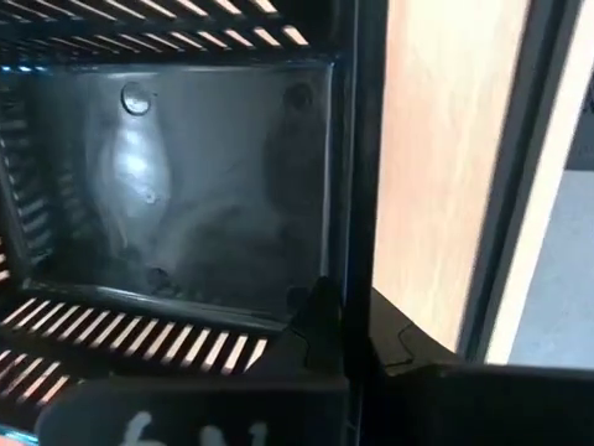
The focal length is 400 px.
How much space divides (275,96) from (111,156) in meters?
0.088

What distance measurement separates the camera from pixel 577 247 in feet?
3.648

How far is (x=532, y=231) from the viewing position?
0.624 ft

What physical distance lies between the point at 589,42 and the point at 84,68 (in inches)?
8.75

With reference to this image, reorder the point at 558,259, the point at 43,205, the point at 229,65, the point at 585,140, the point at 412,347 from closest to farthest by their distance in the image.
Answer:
1. the point at 412,347
2. the point at 229,65
3. the point at 43,205
4. the point at 585,140
5. the point at 558,259

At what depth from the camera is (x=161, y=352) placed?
0.610 ft

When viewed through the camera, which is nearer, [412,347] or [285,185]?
[412,347]

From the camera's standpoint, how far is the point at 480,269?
18.8cm

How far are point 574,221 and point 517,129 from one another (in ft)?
3.718

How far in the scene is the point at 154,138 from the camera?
7.30 inches

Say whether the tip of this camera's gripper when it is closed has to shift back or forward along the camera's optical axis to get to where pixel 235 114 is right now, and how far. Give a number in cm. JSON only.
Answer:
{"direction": "forward", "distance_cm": 6.3}

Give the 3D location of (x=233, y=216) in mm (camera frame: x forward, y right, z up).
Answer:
(188, -30, 3)

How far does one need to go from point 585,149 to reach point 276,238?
0.450m

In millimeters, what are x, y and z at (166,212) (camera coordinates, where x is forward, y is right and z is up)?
(196, -64, 5)

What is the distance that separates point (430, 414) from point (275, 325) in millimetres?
156

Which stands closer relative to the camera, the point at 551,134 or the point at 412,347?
the point at 412,347

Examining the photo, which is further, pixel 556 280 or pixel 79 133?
pixel 556 280

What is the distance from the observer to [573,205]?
107.1 cm

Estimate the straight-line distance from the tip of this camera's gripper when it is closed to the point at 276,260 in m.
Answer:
0.083

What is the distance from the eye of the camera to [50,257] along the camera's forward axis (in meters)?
0.220

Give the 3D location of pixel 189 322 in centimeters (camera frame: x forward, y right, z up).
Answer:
(20.3, -5.5, -5.1)

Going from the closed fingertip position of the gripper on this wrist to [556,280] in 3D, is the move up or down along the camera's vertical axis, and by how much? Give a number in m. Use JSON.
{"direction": "down", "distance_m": 0.145}

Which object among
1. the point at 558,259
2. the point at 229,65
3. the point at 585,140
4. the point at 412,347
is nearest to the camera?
the point at 412,347

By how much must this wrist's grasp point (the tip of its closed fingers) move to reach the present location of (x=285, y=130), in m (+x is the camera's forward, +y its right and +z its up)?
(0.060, -0.014, 0.058)

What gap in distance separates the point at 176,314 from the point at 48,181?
0.096m

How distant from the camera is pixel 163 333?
19.6 cm

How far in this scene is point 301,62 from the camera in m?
0.159
